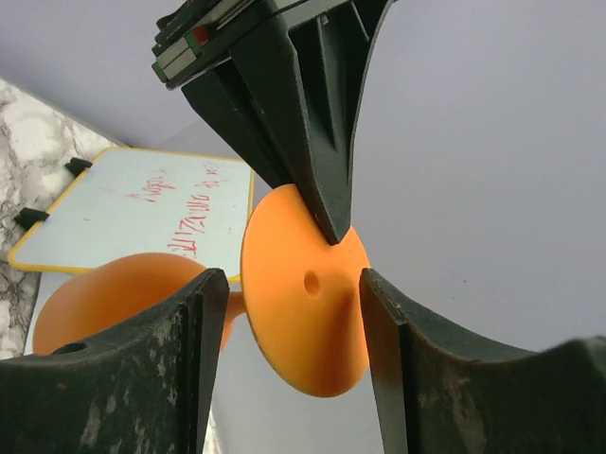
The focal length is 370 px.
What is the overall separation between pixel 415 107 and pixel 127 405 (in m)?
0.684

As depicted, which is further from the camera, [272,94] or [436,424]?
[272,94]

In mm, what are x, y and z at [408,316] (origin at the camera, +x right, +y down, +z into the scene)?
(26, 22, 92)

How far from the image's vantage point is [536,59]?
594 millimetres

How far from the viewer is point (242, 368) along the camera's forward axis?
68.2 centimetres

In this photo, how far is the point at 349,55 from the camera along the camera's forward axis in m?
0.151

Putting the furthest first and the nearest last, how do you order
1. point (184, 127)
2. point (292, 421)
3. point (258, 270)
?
point (184, 127) > point (292, 421) > point (258, 270)

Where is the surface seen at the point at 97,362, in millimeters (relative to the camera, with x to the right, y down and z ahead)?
(-34, 22, 60)

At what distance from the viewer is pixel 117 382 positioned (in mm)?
64

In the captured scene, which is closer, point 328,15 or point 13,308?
point 328,15

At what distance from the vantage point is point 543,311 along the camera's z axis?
1.682 ft

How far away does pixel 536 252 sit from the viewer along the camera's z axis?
0.531 m

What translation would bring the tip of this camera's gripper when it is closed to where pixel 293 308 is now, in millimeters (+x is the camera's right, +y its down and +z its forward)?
(2, 6, -30)

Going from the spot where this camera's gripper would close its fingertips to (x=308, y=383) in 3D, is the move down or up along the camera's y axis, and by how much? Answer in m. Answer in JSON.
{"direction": "down", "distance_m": 0.028}

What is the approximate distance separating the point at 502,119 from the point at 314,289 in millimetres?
592

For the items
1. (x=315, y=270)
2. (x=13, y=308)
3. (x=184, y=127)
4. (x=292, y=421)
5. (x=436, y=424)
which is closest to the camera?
(x=436, y=424)

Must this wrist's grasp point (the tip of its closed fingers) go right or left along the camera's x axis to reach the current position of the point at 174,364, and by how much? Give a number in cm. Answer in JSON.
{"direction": "left", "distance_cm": 2.6}

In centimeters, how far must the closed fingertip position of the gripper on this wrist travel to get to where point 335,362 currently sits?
3.7

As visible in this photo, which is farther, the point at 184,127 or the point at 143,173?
the point at 184,127

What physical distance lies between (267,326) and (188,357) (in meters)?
0.023

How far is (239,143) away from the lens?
0.452 ft

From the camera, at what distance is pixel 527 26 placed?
0.614 meters

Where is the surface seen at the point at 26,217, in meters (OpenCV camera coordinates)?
(-0.367, -0.017, 0.482)

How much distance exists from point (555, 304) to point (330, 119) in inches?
20.52

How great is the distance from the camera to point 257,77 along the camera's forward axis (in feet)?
0.378

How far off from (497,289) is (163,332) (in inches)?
21.96

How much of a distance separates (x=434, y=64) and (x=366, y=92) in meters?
0.127
